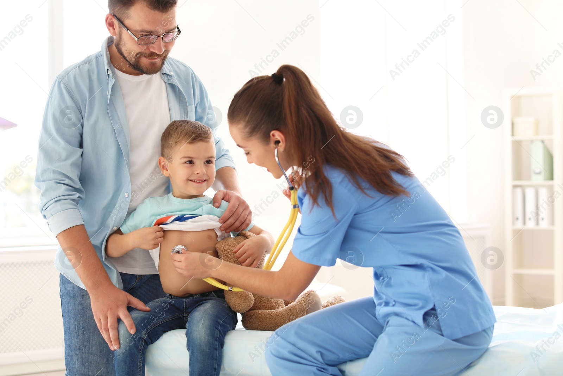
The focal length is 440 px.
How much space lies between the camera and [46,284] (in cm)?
275

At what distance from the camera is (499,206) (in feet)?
13.2

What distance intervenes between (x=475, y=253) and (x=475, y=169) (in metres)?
0.75

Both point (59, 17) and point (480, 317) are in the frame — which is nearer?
point (480, 317)

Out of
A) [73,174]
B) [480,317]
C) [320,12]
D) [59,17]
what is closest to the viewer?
[480,317]

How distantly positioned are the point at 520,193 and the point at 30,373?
3815 millimetres

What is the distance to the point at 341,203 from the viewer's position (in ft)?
3.76

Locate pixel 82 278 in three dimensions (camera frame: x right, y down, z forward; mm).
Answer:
(-609, 275, 1350)

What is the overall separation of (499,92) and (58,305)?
3932 millimetres

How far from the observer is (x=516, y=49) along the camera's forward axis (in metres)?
4.05

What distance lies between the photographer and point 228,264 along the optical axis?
52.4 inches

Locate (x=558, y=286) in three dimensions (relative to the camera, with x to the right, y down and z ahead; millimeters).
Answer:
(2262, 805, 3611)

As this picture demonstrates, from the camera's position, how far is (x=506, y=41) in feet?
13.1

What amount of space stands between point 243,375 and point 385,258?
56 centimetres

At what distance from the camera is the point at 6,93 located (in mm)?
3002

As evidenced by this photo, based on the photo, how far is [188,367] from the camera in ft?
4.41

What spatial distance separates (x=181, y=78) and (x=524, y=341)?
56.1 inches

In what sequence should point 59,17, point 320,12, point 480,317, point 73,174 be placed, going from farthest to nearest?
point 320,12, point 59,17, point 73,174, point 480,317

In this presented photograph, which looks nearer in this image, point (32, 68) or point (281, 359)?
point (281, 359)

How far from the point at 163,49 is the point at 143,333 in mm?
924

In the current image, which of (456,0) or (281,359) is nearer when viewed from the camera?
(281,359)

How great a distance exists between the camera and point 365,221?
3.88ft

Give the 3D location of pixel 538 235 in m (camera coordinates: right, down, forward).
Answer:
(2.30, 0.42, 3.96)
